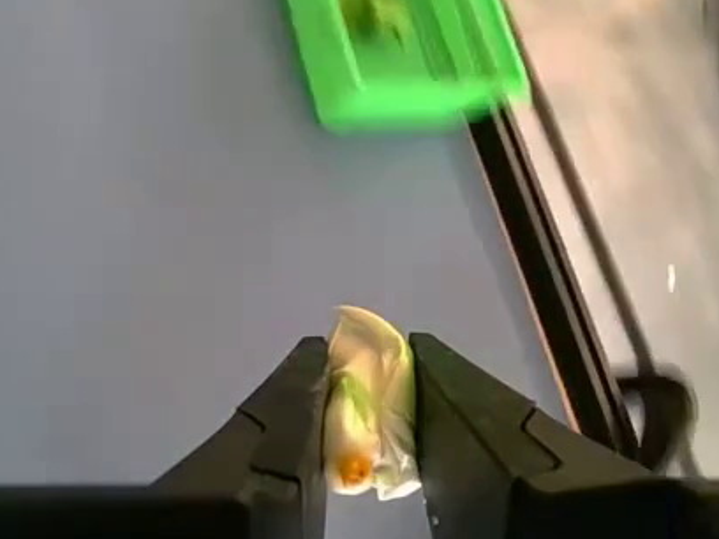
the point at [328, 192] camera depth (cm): 30.8
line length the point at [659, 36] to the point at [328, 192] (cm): 260.7
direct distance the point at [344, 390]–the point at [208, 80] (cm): 24.1
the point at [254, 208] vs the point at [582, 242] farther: point at [582, 242]
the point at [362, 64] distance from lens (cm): 33.7
